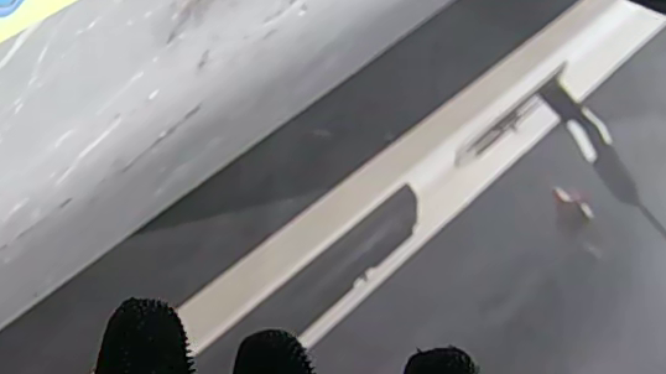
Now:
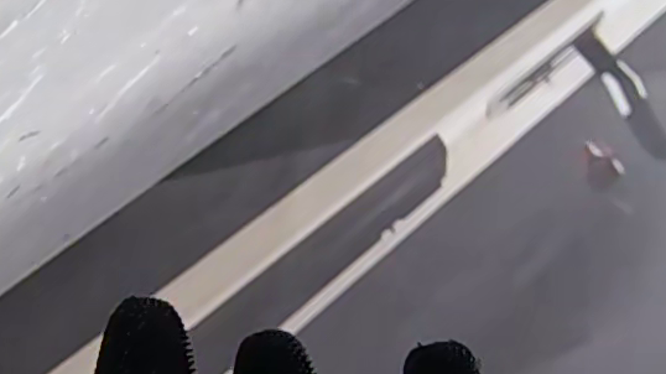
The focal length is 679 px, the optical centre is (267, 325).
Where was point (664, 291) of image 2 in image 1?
[637, 332]
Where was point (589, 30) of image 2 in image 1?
[553, 79]
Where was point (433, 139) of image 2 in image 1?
[404, 188]
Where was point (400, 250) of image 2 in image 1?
[374, 297]
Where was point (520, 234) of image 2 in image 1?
[493, 279]
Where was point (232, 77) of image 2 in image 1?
[198, 134]
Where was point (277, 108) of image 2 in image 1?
[248, 161]
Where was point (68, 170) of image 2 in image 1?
[32, 230]
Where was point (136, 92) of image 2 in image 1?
[99, 153]
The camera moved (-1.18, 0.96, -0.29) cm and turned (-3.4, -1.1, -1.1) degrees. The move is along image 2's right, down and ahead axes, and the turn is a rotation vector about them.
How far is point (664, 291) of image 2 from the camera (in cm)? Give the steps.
Same point in image 1: (637, 332)
Lens distortion: small
With the camera's turn undone = (637, 332) rotated by (3.4, 1.1, 1.1) degrees = (655, 299)
Shift in x = 655 - 664 = -9 px, too small to triangulate
Depth ≈ 75.9 cm
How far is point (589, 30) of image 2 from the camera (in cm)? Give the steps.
Same point in image 1: (553, 79)
Lens distortion: small
With the camera's turn undone = (553, 79) rotated by (3.4, 1.1, 1.1) degrees = (581, 36)
Shift in x = 581 - 589 = -8 px, too small to triangulate
Depth ≈ 78.6 cm
